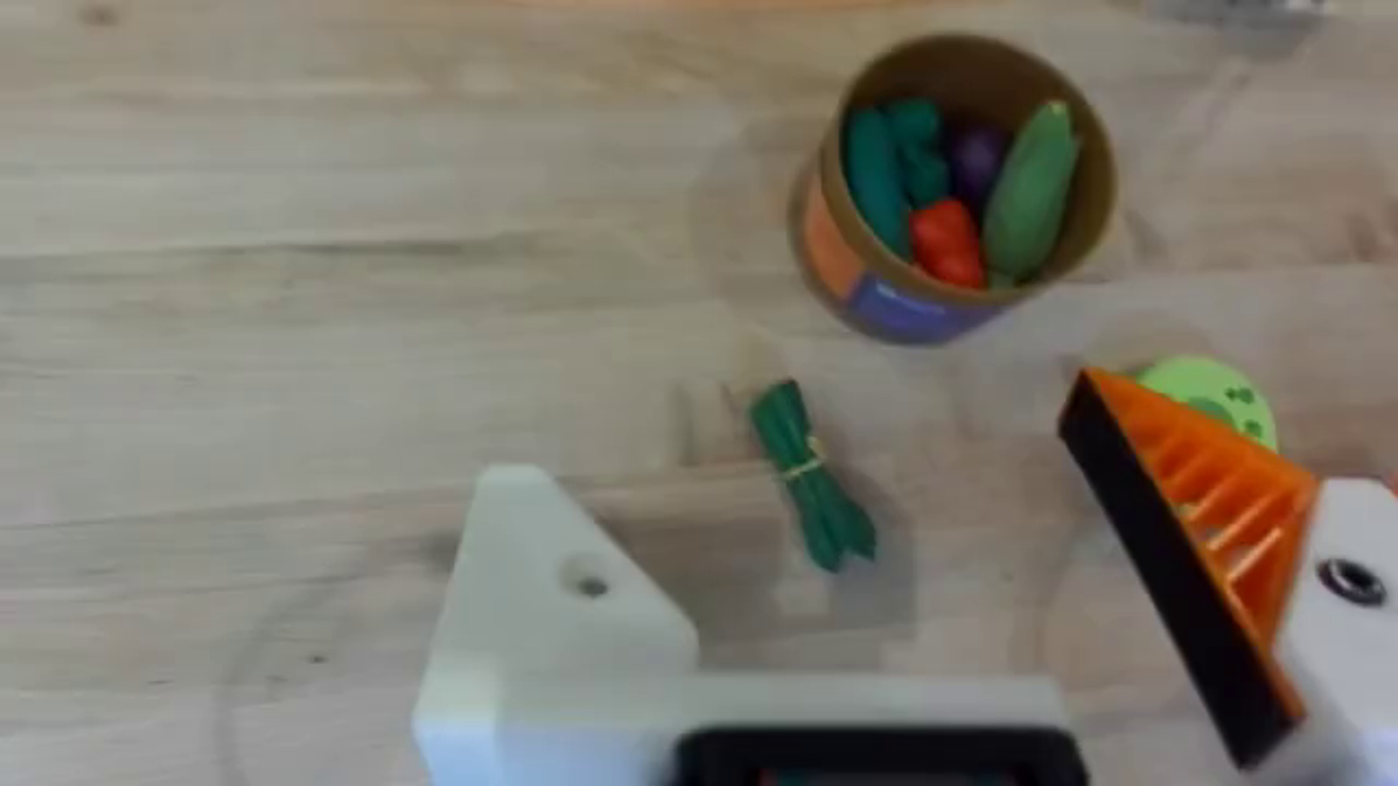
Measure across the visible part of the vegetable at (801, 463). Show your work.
Physical size ≈ 9.9 cm
Edges: (765, 390), (849, 558)
Size in the image = sqrt((849 - 765)^2 + (558 - 390)^2) = 188 px
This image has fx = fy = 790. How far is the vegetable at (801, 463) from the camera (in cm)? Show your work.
Depth = focal length * physical size / size in the image = 790 * 9.9 / 188 = 41.6 cm
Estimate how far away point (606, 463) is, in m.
0.417
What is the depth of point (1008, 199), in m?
0.405
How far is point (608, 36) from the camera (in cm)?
52.5
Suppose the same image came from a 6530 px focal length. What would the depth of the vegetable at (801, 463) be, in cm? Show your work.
Depth = focal length * physical size / size in the image = 6530 * 9.9 / 188 = 343.9 cm
